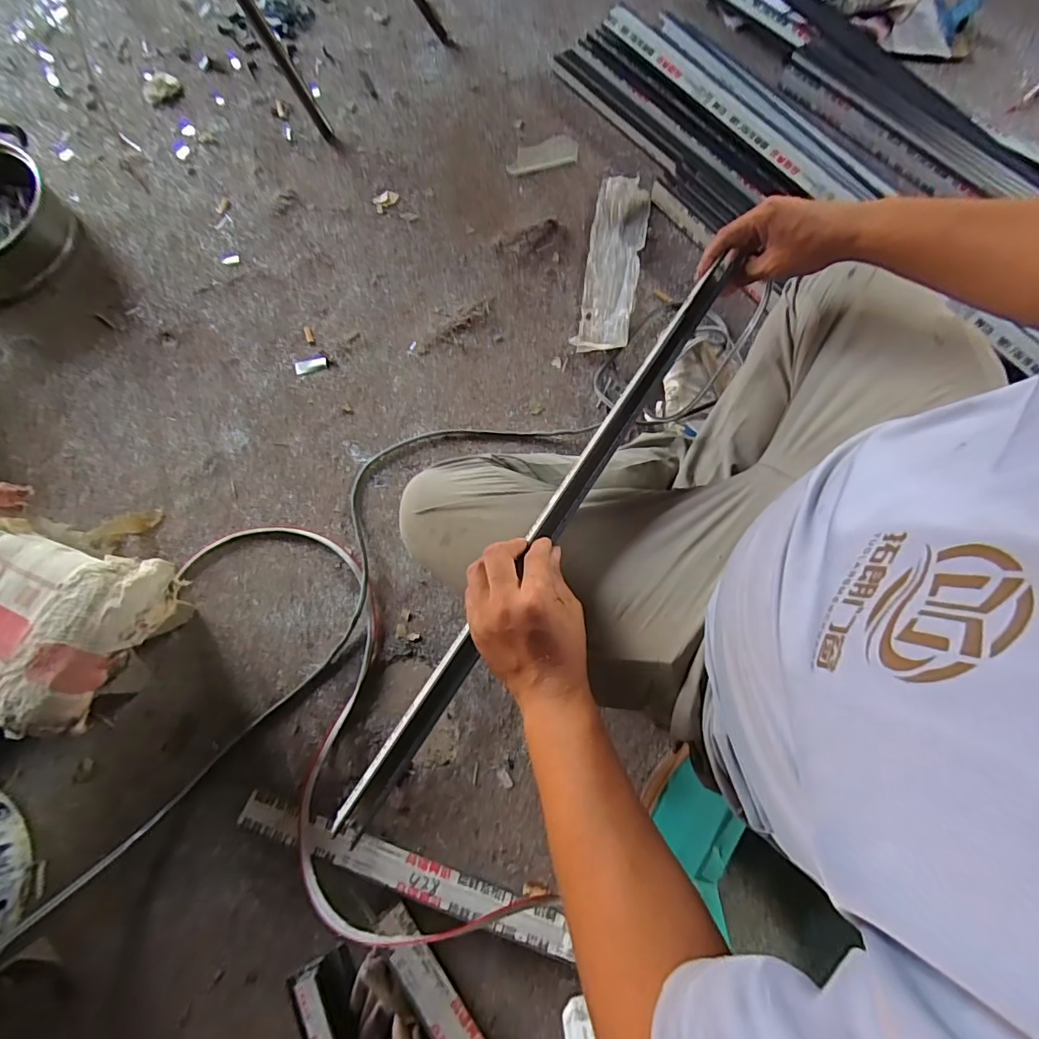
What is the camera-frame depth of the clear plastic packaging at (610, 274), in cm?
92.1
